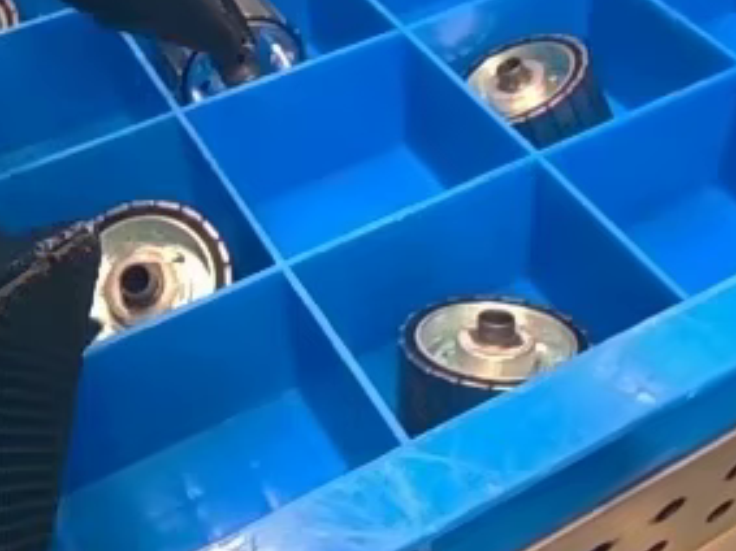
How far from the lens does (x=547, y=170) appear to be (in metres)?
0.213

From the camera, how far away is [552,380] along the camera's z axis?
154 millimetres

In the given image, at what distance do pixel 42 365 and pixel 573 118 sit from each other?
0.179 metres

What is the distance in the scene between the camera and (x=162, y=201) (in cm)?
21.2

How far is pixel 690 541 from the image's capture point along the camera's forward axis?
0.650 ft

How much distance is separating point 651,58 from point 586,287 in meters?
0.075

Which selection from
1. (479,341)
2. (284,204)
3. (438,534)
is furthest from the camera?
(284,204)

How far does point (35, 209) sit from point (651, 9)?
155 millimetres

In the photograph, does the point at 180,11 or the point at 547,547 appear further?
the point at 180,11

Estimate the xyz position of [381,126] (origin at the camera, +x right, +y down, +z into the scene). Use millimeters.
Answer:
(3, -37, 257)

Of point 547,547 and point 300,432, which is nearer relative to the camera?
point 547,547

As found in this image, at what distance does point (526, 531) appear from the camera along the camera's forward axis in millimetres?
156

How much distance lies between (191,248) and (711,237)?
0.121m

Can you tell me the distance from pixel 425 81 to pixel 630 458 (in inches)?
4.52

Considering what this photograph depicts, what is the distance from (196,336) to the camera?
19.4 centimetres

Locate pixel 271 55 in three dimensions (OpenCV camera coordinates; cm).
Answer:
(-2.4, -5.5, 25.3)

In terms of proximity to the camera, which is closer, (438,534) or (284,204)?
(438,534)

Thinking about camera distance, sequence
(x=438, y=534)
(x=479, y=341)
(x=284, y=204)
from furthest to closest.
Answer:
(x=284, y=204)
(x=479, y=341)
(x=438, y=534)

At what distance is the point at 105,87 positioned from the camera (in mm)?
263

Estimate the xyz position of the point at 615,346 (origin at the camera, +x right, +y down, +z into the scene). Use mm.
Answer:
(36, 10, 157)

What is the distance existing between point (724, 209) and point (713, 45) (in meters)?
0.040

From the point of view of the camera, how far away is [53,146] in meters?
0.261

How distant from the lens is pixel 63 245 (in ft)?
0.312
